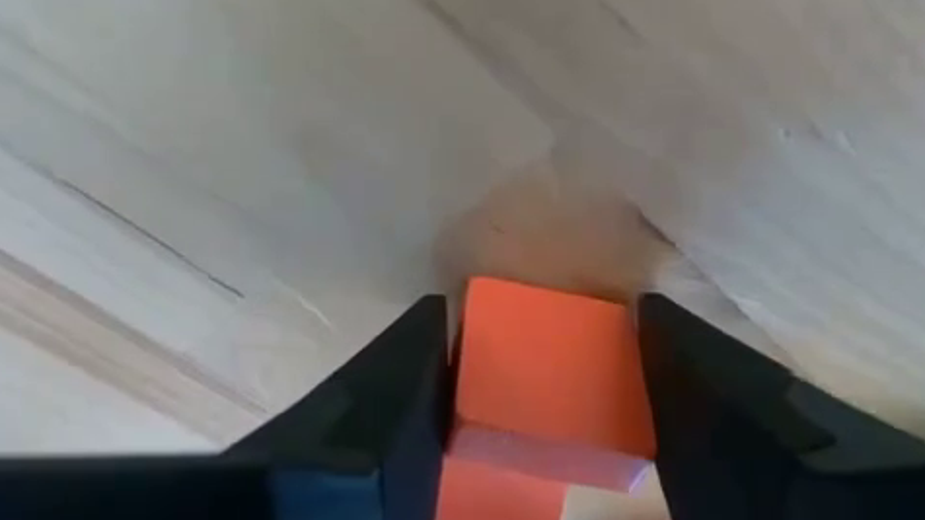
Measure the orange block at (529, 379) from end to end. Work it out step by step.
True size ≈ 2.8 cm
Edge pixels: (459, 366), (648, 403)
Size in pixels = √((648 - 459)² + (403 - 366)²) = 193 px
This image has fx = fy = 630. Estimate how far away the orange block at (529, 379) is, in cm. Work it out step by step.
Distance from the camera = focal length · true size / size in pixels = 630 · 2.8 / 193 = 9.1 cm
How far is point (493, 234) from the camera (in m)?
0.104
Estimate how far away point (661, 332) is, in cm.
9.2
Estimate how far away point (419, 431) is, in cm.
7.1
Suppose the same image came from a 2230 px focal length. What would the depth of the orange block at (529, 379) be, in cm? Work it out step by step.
Distance from the camera = focal length · true size / size in pixels = 2230 · 2.8 / 193 = 32.4 cm
